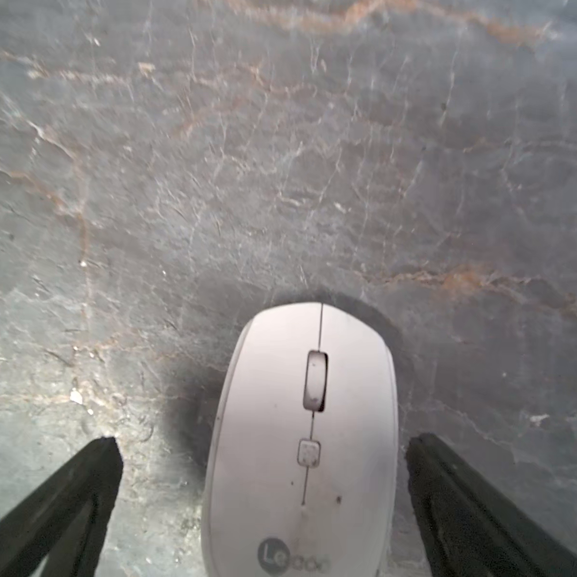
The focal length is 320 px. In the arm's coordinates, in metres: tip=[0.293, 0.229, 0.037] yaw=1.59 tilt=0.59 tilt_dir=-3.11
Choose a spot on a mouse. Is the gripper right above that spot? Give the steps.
Mouse: at (304, 447)
Going straight down, the gripper lands at: (265, 463)
Error right in the picture ≈ 0.011 m
Error up in the picture ≈ 0.005 m
Picture right, in the arm's axes = (cos(yaw), sin(yaw)) = (cos(1.59), sin(1.59)) = (-0.019, 1.000)
Picture up, in the arm's axes = (-sin(yaw), cos(yaw)) = (-1.000, -0.019)
Move = error right × picture right + error up × picture up = 0.011 × (-0.019, 1.000) + 0.005 × (-1.000, -0.019) = (-0.005, 0.011) m
Goal = tip + move = (0.293, 0.229) + (-0.005, 0.011) = (0.288, 0.240) m
Distance to move = √((-0.005)² + 0.011²) = 0.012 m
Lined up (within 0.02 m)? 0.012 < 0.02, so yes
